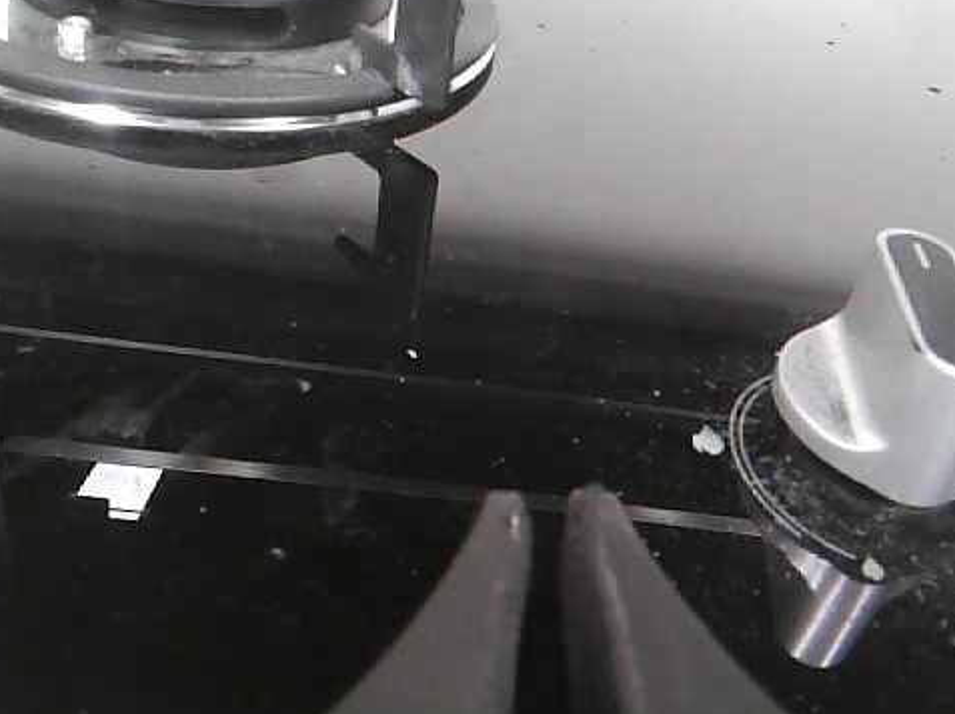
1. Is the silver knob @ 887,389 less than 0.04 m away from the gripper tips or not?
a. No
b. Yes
a
